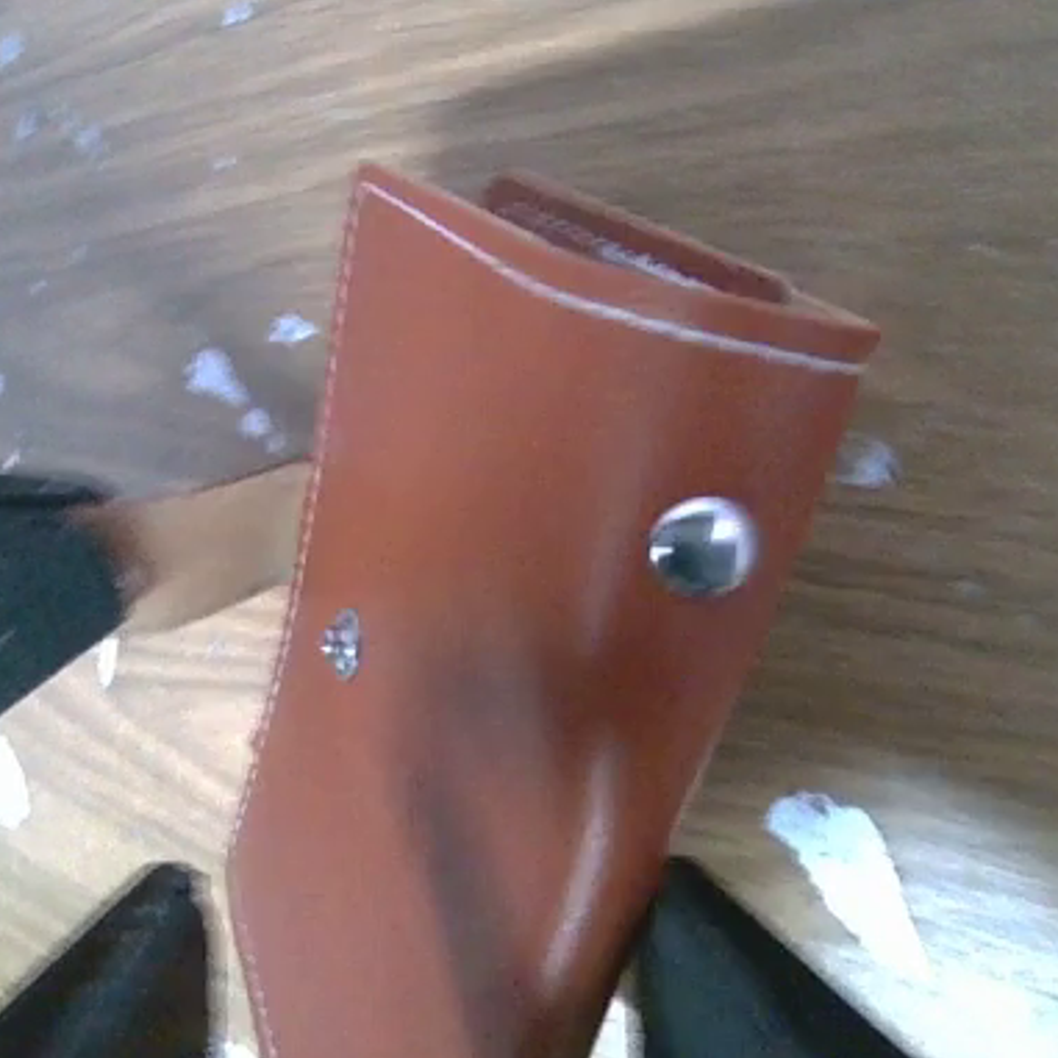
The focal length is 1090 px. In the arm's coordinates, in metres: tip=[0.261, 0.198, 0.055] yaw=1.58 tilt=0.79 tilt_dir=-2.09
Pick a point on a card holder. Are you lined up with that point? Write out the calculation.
Card holder: at (584, 409)
Where the gripper would land if it went straight down: (438, 911)
Offset right in the image ≈ 0.016 m
Offset up in the image ≈ 0.045 m
Image right, in the arm's axes = (cos(yaw), sin(yaw)) = (cos(1.58), sin(1.58)) = (-0.009, 1.000)
Image up, in the arm's axes = (-sin(yaw), cos(yaw)) = (-1.000, -0.009)
Move = offset right × image right + offset up × image up = 0.016 × (-0.009, 1.000) + 0.045 × (-1.000, -0.009) = (-0.045, 0.016) m
Goal = tip + move = (0.261, 0.198) + (-0.045, 0.016) = (0.216, 0.214) m
Distance to move = √((-0.045)² + 0.016²) = 0.048 m
Lined up (within 0.02 m)? 0.048 ≥ 0.02, so no
